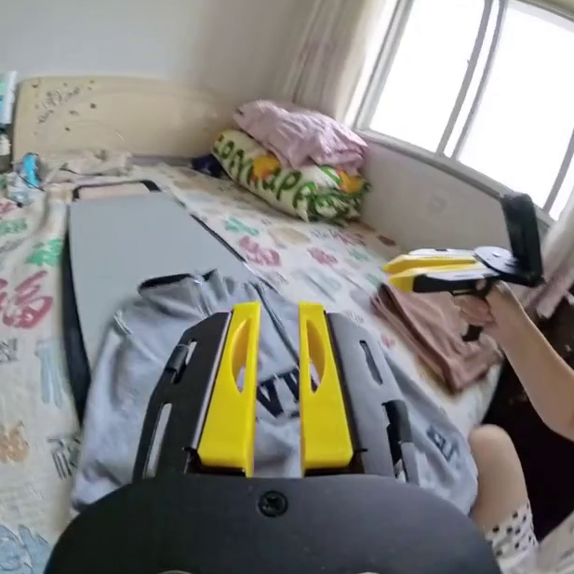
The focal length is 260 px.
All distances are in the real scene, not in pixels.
| straight-line distance the point at x=385, y=188 to the point at x=472, y=477 | 1.81 m |
| camera-to-point at x=385, y=188 distance | 1.77 m |
| greater camera distance (the point at x=460, y=219, the point at x=472, y=477) | the point at x=460, y=219 |
| camera range to the point at x=447, y=101 | 1.46 m |
| camera range to the point at x=86, y=138 | 1.47 m |
| the point at x=76, y=360–the point at x=86, y=138 distance | 2.03 m |
| measured depth of the point at x=76, y=360 | 0.41 m |
| the point at x=101, y=439 ↔ the point at x=447, y=101 distance | 2.51 m |
